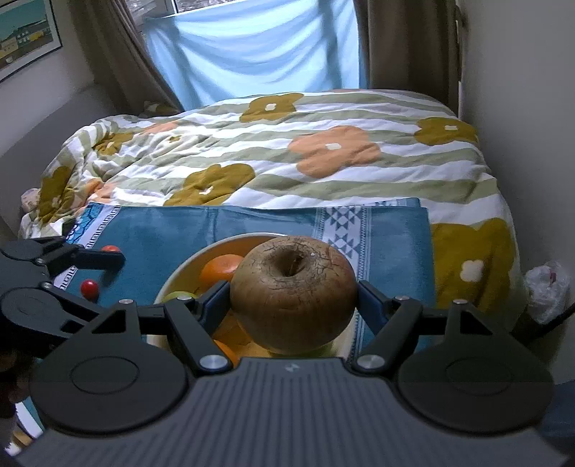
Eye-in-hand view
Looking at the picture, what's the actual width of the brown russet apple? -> 2.4 inches.
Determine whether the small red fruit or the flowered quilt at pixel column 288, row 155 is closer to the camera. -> The small red fruit.
